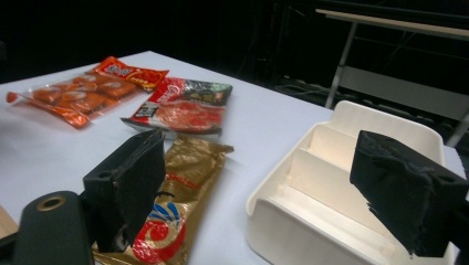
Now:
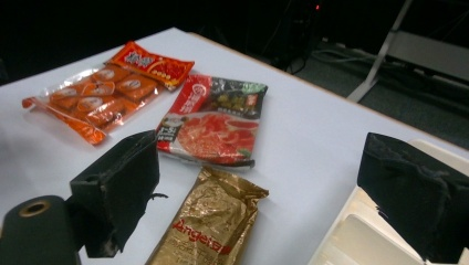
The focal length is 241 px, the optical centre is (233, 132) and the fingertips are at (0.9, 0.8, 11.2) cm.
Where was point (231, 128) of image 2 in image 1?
[202, 110]
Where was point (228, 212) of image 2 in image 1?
[199, 164]
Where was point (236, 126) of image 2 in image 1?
[205, 109]
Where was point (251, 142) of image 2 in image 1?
[219, 120]
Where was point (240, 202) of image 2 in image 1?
[210, 158]
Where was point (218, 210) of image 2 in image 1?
[191, 162]
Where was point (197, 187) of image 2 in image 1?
[173, 148]
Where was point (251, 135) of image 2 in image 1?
[219, 115]
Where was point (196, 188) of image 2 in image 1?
[172, 148]
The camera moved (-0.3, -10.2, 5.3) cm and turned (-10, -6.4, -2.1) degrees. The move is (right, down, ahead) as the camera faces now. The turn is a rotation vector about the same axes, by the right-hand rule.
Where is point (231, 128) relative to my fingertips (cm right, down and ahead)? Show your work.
In image 1: (202, 110)
Lens distortion: small
Corrected for the turn = (202, 110) rotated by (10, 6.4, 2.1) degrees = (230, 66)
Parallax in y = 66 − 128 = -62 px
Pixels from centre = 66 − 132 = -66 px
Depth = (focal length × move down − pixels from centre × move ahead) / parallax = (241 × (-10.2) − (-66) × 5.3) / (-62) = (-2458.2 − (-349.8)) / (-62) = -2108.4 / (-62) = 34.0 cm
Right of the camera = (x − centre x) × depth / focal length = (231 − 233) × 34.0 / 241 = -0.3 cm
Down from the camera = (y − centre y) × depth / focal length = (128 − 132) × 34.0 / 241 = -0.6 cm
Offset = (right, down, depth) − fingertips = (-0.3, -0.6, 34.0) − (0.9, 0.8, 11.2) = (-1.2, -1.4, 22.8) cm
Is that point where the fingertips would close? no
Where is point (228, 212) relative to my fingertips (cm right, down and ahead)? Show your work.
In image 1: (199, 164)
Lens distortion: small
Corrected for the turn = (199, 164) rotated by (10, 6.4, 2.1) degrees = (226, 121)
Parallax in y = 121 − 212 = -91 px
Pixels from centre = 121 − 132 = -11 px
Depth = (focal length × move down − pixels from centre × move ahead) / parallax = (241 × (-10.2) − (-11) × 5.3) / (-91) = (-2458.2 − (-58.3)) / (-91) = -2399.9 / (-91) = 26.4 cm
Right of the camera = (x − centre x) × depth / focal length = (228 − 233) × 26.4 / 241 = -0.5 cm
Down from the camera = (y − centre y) × depth / focal length = (212 − 132) × 26.4 / 241 = 8.8 cm
Offset = (right, down, depth) − fingertips = (-0.5, 8.8, 26.4) − (0.9, 0.8, 11.2) = (-1.4, 8.0, 15.2) cm
Is that point where the fingertips would close? no
